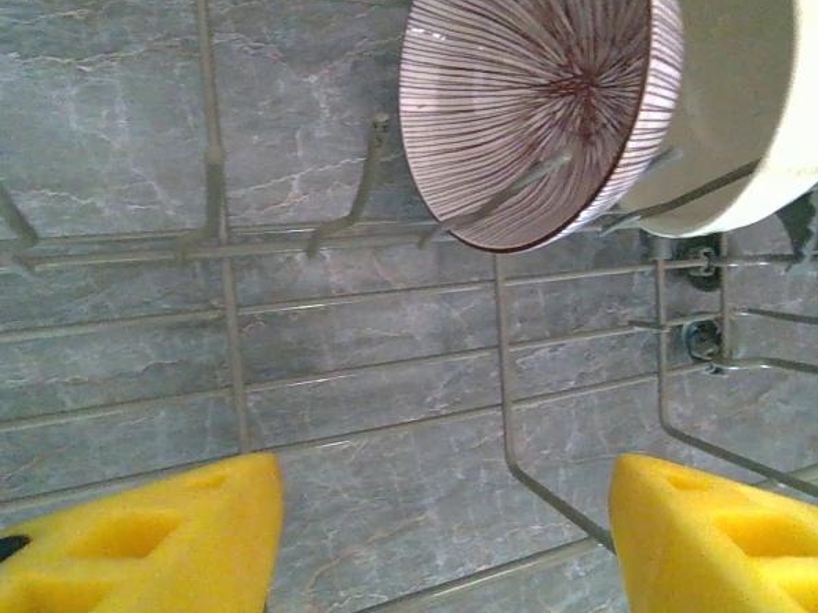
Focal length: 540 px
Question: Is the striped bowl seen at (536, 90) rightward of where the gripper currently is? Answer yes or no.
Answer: yes

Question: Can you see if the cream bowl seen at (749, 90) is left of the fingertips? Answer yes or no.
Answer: no

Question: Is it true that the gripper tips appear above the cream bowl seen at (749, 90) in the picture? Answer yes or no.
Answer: No.

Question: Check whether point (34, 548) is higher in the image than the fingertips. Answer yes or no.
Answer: No.

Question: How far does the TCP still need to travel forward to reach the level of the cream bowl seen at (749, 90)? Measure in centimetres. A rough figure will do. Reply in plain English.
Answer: Looking down the gripper's axis, the fingertips are behind the cream bowl seen at (749, 90) by 15cm.

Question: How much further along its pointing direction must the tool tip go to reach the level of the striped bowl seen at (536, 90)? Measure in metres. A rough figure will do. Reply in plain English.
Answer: The along-axis distance from the fingertips to the striped bowl seen at (536, 90) works out to 0.15m.

